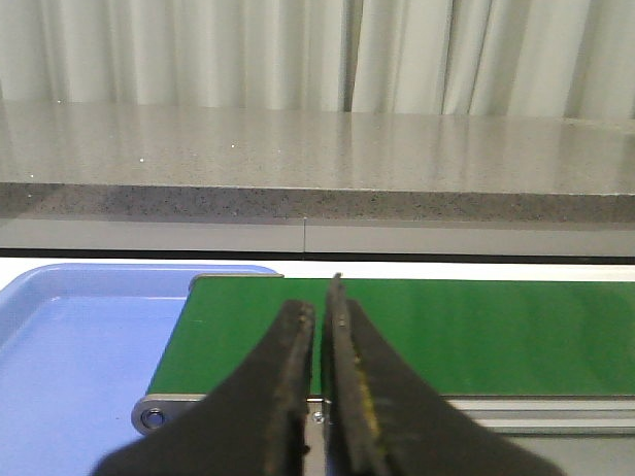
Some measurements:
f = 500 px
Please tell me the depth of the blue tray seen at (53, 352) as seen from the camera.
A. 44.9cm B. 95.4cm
A
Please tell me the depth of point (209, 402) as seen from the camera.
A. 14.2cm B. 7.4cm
B
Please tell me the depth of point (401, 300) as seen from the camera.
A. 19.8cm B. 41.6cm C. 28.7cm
B
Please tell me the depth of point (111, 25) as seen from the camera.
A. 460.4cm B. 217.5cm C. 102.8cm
C
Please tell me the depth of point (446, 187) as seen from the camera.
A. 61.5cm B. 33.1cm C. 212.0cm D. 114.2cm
A
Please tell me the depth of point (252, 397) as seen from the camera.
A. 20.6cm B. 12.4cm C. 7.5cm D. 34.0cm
C
